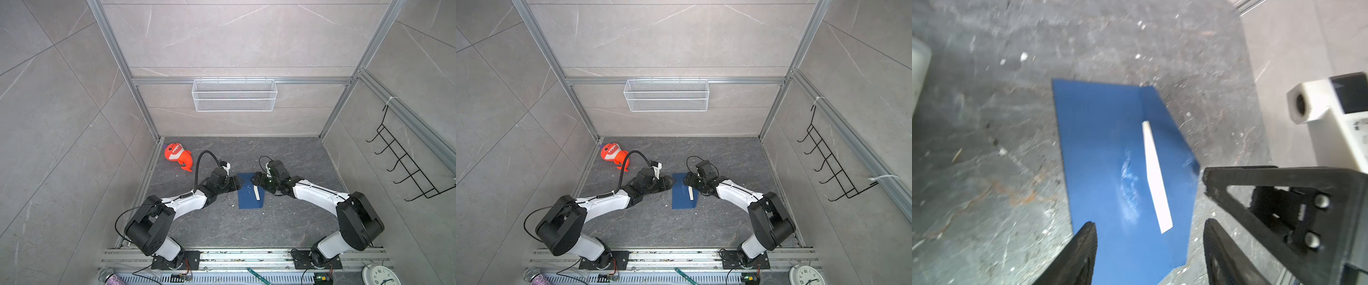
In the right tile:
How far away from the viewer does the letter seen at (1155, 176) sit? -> 9.5 inches
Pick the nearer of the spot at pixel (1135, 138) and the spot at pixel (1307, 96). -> the spot at pixel (1307, 96)
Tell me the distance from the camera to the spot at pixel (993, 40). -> 6.0 inches
